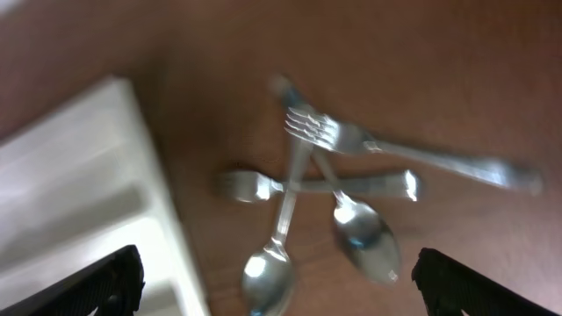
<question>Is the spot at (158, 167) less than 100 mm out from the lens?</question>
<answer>No</answer>
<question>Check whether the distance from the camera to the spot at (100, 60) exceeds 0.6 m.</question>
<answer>No</answer>
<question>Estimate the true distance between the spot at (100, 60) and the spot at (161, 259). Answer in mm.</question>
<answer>Around 216 mm</answer>
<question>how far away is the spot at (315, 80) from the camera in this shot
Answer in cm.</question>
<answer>Around 24.3 cm</answer>
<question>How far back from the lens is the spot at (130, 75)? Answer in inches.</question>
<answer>Around 11.3 in</answer>
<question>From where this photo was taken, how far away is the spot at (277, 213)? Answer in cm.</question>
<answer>Around 25.0 cm</answer>
